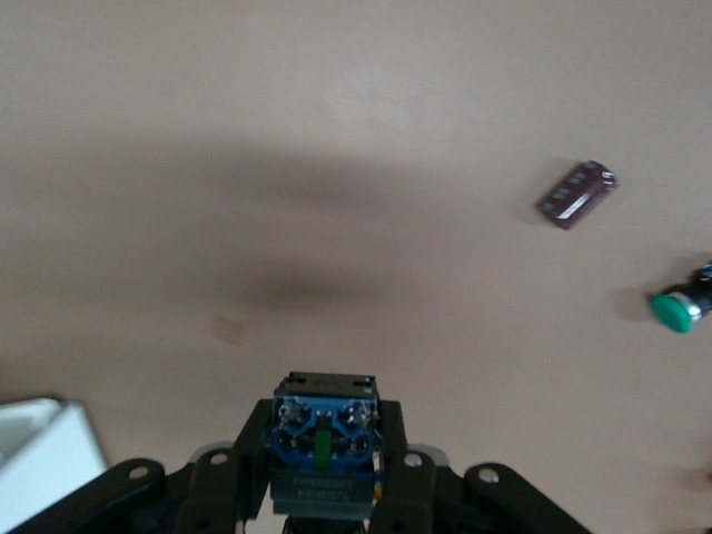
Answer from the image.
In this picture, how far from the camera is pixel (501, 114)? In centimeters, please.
33.7 cm

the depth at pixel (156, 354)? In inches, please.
15.6 in

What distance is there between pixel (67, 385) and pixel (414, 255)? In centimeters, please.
34.9 cm

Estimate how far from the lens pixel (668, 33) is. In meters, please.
0.321 m

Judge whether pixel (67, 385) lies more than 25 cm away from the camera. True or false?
true

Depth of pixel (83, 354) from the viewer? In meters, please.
0.395 m

